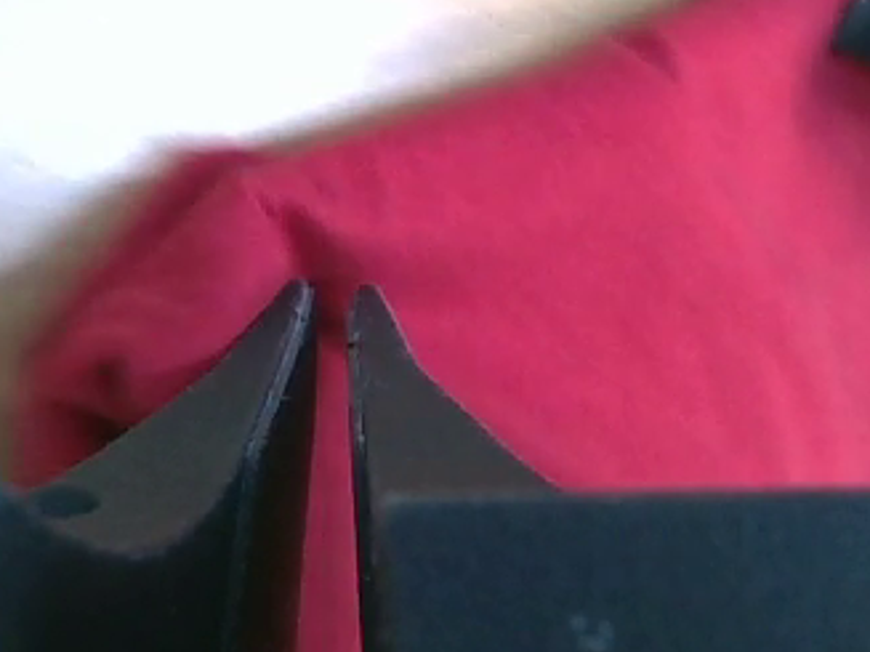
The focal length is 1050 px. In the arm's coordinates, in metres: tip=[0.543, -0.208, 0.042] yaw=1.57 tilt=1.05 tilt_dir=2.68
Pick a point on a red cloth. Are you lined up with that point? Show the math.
Red cloth: at (674, 254)
Going straight down, the gripper lands at: (259, 296)
Error right in the picture ≈ 0.080 m
Error up in the picture ≈ 0.004 m
Picture right, in the arm's axes = (cos(yaw), sin(yaw)) = (cos(1.57), sin(1.57)) = (0.001, 1.000)
Picture up, in the arm's axes = (-sin(yaw), cos(yaw)) = (-1.000, 0.001)
Move = error right · picture right + error up · picture up = 0.080 · (0.001, 1.000) + 0.004 · (-1.000, 0.001) = (-0.004, 0.080) m
Target = tip + move = (0.543, -0.208) + (-0.004, 0.080) = (0.539, -0.128) m
Length of the move = √((-0.004)² + 0.080²) = 0.080 m
Lined up (within 0.02 m)? 0.080 ≥ 0.02, so no
